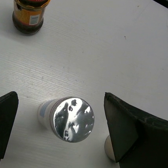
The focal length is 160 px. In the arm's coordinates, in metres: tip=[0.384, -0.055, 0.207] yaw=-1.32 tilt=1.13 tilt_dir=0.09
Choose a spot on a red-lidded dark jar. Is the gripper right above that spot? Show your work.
Red-lidded dark jar: pixel (32, 3)
Going straight down, the gripper lands at: (33, 105)
Offset right in the image ~ -0.026 m
Offset up in the image ~ 0.149 m
Image right, in the arm's axes = (cos(yaw), sin(yaw)) = (cos(-1.32), sin(-1.32)) = (0.248, -0.969)
Image up, in the arm's axes = (-sin(yaw), cos(yaw)) = (0.969, 0.248)
Move = offset right * image right + offset up * image up = -0.026 * (0.248, -0.969) + 0.149 * (0.969, 0.248) = (0.138, 0.062) m
Target = tip + move = (0.384, -0.055) + (0.138, 0.062) = (0.522, 0.007) m
Length of the move = sqrt(0.138**2 + 0.062**2) = 0.151 m
Lined up (within 0.02 m)? 0.151 >= 0.02, so no
